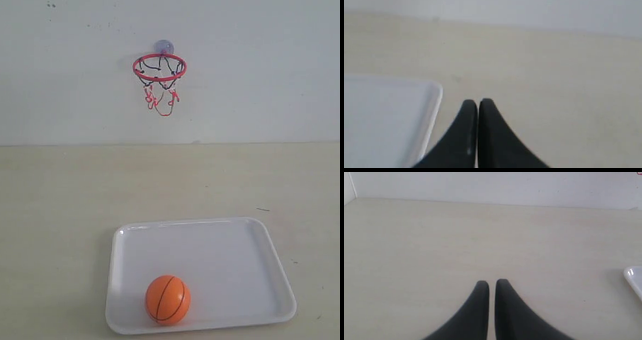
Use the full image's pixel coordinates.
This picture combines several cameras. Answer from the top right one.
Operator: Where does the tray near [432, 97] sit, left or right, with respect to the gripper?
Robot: I'd say left.
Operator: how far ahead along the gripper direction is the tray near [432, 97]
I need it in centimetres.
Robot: About 28.9 cm along the axis.
